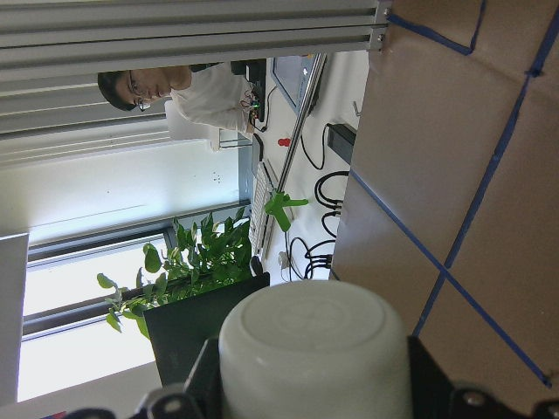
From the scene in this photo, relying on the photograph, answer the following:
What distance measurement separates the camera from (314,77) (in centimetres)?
77.1

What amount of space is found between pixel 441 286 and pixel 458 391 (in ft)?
1.453

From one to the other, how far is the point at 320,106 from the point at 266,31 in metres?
0.447

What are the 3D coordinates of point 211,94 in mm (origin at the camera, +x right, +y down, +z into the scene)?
(-251, -415, 1467)

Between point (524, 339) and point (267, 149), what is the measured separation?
0.939 m

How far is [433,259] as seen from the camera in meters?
0.524

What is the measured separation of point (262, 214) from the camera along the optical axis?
135.1cm

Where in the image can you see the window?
(52, 306)

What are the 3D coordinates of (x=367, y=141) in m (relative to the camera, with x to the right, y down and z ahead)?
(0.128, -0.101, 0.607)

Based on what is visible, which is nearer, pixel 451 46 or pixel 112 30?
pixel 112 30

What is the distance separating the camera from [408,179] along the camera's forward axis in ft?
1.768

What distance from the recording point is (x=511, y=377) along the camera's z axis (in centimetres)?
44.4

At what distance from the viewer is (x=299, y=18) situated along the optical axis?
1.485ft

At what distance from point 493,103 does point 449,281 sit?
22.3cm

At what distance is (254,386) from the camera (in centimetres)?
10.5

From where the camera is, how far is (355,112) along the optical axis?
2.475 feet

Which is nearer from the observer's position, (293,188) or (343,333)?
(343,333)

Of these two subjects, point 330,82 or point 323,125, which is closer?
point 330,82
